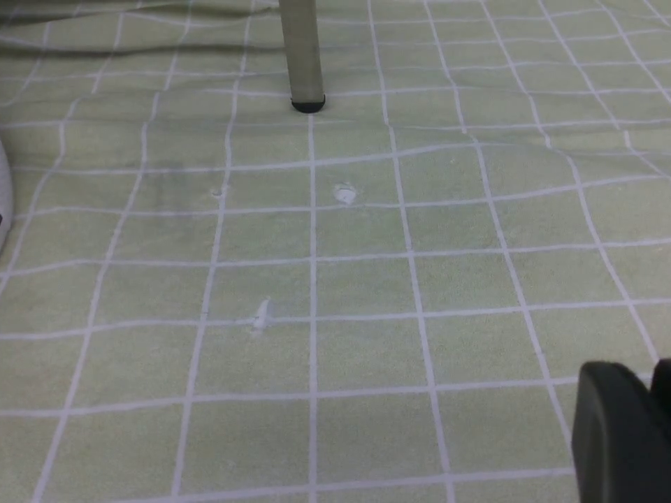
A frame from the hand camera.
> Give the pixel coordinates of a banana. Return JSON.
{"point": null}
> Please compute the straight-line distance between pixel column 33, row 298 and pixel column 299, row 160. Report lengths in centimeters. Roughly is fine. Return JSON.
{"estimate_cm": 15}
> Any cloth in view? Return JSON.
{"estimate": true}
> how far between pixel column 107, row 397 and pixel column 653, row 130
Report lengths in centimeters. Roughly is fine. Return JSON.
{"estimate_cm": 33}
